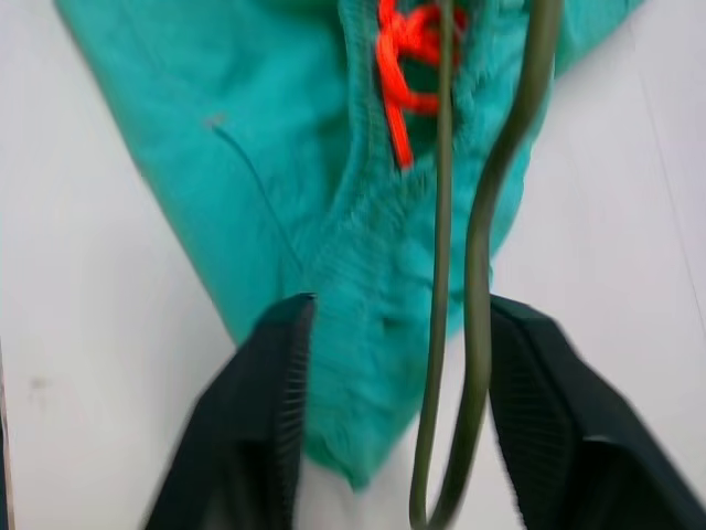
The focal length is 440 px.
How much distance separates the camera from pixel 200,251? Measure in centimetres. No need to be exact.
14cm.

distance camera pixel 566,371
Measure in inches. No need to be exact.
3in.

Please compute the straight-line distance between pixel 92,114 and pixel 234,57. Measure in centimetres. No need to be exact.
5cm.

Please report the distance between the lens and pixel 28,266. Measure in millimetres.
128mm.

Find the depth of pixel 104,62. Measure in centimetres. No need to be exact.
14cm.

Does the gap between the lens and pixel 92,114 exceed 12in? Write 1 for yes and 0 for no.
0

